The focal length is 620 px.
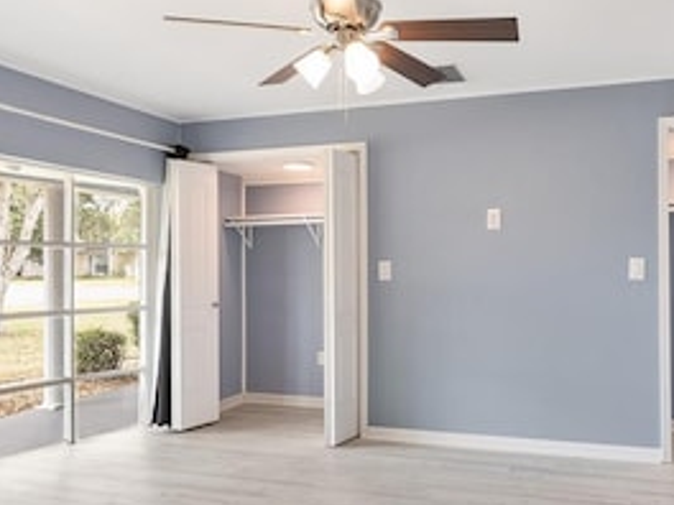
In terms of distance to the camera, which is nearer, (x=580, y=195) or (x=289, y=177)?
(x=580, y=195)

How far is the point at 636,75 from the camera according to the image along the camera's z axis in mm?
3948

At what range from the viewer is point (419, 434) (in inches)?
182

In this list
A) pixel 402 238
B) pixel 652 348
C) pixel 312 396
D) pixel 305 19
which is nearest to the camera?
pixel 305 19

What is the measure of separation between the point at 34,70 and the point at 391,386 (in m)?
3.25

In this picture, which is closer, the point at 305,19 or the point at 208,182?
the point at 305,19

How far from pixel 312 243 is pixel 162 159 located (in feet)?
5.14

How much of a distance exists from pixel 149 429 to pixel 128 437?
0.22 metres

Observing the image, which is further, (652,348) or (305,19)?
(652,348)

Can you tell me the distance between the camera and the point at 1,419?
5235 millimetres

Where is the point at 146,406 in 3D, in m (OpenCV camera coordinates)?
(-1.52, 1.28, 5.32)

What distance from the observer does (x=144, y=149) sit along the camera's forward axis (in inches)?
208

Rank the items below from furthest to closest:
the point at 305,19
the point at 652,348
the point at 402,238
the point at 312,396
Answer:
the point at 312,396 > the point at 402,238 > the point at 652,348 > the point at 305,19

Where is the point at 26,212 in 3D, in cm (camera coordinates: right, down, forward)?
(-213, -27, 467)

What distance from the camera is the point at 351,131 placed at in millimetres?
4914

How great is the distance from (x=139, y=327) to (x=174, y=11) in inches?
117

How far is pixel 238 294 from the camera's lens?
6.39 meters

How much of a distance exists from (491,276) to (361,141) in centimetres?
146

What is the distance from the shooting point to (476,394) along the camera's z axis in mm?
4433

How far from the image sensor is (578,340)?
13.6 ft

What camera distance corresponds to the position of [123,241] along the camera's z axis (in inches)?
211

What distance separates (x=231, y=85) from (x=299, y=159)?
997mm

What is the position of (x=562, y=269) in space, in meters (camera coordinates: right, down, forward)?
(1.61, 0.12, 4.21)
